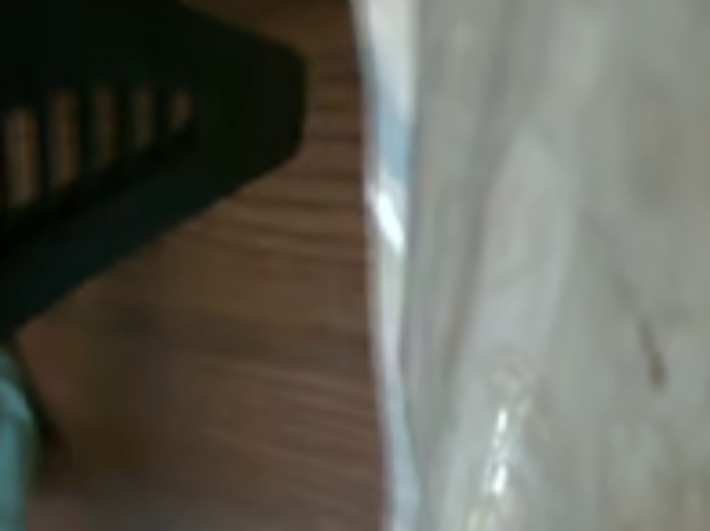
- What's the distance between the spot at pixel 416,63 and the spot at pixel 71,223 (inches)?
- 2.0 inches
- Estimate the distance from the camera to the spot at pixel 100,209. (in inches)
- 5.8 inches
- Of the spot at pixel 671,34 and the spot at pixel 143,125, which is a longer way from the camera?
- the spot at pixel 143,125
